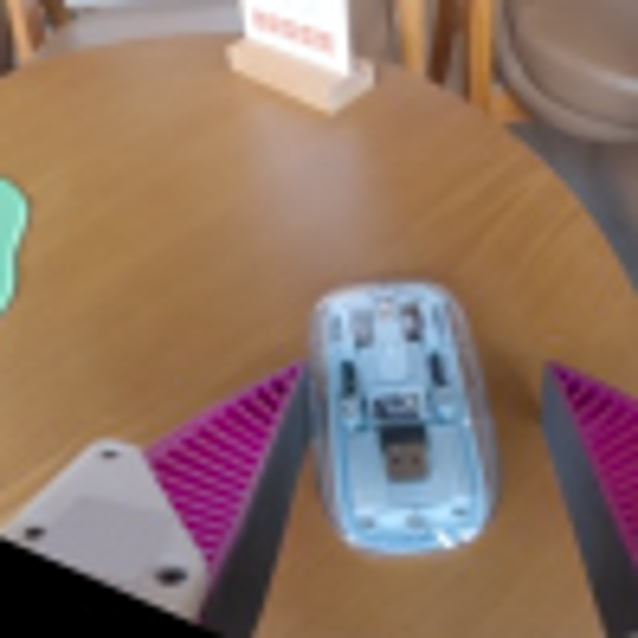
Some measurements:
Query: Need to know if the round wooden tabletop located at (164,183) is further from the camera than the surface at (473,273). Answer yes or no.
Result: Yes.
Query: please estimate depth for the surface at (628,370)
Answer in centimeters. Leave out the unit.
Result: 20.6
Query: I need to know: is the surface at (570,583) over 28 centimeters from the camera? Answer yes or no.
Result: No.
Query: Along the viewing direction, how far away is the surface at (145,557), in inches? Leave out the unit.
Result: 3.4
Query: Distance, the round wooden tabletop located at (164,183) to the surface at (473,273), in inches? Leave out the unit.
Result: 7.1
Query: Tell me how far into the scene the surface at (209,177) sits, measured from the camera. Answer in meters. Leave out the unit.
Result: 0.309
